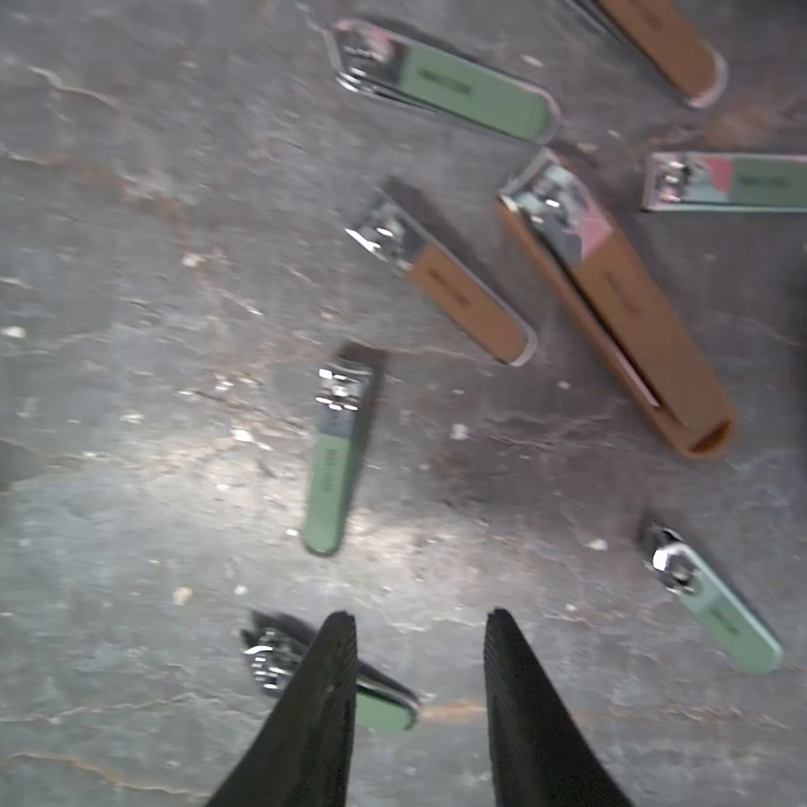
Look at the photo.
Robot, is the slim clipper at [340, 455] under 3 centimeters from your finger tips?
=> No
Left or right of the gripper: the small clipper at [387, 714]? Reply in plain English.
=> From the hand's current position, the small clipper at [387, 714] is to the left.
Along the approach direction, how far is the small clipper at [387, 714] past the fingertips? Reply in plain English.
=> The fingertips would come level with the small clipper at [387, 714] after a forward move of 2.6 centimeters.
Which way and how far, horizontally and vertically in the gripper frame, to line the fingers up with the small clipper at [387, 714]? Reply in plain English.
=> The sideways and vertical offset from the gripper's axis to the small clipper at [387, 714] is 1.2 centimeters left and 6.7 centimeters down.
